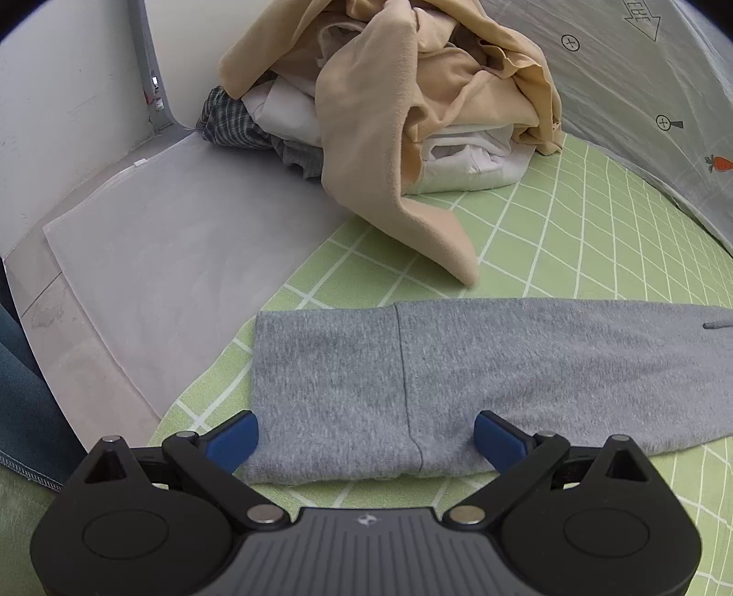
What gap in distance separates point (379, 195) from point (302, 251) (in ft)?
0.258

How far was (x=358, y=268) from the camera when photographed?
8.43 inches

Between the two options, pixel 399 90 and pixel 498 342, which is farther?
pixel 498 342

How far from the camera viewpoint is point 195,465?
0.246ft

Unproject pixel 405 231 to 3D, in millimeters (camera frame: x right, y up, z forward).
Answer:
(22, 54, 175)

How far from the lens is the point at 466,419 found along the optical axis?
5.86 inches

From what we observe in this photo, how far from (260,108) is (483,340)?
0.259 metres

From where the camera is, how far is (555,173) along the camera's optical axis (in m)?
0.323

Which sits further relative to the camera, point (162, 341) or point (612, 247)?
point (612, 247)

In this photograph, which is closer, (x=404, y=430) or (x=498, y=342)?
(x=404, y=430)

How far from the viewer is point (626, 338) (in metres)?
0.179

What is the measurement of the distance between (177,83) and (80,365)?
0.335 metres

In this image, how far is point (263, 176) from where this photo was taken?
0.270 m

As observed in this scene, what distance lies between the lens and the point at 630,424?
0.487 feet

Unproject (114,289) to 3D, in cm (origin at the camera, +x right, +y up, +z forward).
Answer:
(-18.0, 3.1, 19.5)

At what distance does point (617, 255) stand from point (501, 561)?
32.0 cm

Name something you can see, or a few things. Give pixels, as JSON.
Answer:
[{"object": "white wall", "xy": [59, 91]}]

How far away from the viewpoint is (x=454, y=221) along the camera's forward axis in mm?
220
